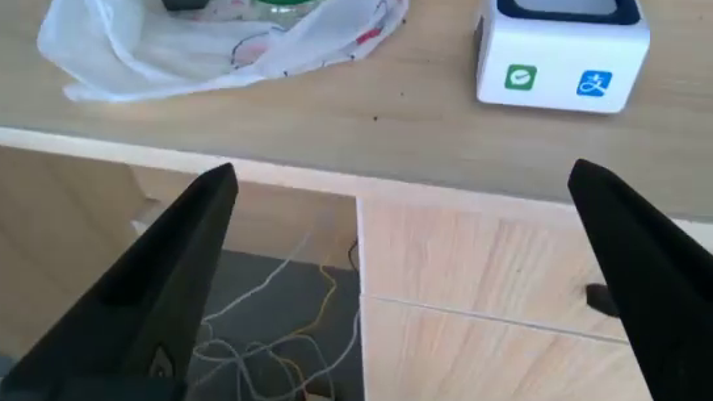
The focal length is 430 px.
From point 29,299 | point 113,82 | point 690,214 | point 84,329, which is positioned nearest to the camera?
point 84,329

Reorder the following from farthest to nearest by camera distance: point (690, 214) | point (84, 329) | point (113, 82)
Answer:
point (113, 82), point (690, 214), point (84, 329)

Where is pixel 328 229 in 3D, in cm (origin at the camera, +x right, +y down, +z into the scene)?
(-7.0, 7.7, 114.8)

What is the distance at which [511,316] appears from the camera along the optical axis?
0.368m

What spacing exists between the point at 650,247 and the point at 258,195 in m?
1.075

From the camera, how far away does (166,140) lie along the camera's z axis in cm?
29.8

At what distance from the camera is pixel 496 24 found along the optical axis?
0.834ft

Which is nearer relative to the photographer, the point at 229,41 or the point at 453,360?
the point at 229,41

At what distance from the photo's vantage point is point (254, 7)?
39.3cm

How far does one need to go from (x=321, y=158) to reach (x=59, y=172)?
0.911 m

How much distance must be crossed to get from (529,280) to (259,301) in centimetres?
104.3

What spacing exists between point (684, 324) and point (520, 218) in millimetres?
183

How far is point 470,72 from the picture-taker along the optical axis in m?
0.326

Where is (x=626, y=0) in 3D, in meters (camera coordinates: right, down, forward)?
(0.170, -0.125, 0.261)

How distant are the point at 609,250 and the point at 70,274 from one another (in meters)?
1.183

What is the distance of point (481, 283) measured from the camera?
32.9 centimetres

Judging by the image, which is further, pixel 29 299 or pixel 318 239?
pixel 318 239

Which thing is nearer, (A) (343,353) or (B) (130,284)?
(B) (130,284)

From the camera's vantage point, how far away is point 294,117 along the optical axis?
0.304 m

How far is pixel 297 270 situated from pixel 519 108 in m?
1.071

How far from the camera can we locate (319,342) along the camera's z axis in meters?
1.172

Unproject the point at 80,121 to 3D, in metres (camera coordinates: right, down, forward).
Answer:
(-0.198, -0.057, 0.319)

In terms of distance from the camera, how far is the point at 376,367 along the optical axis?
21.17 inches
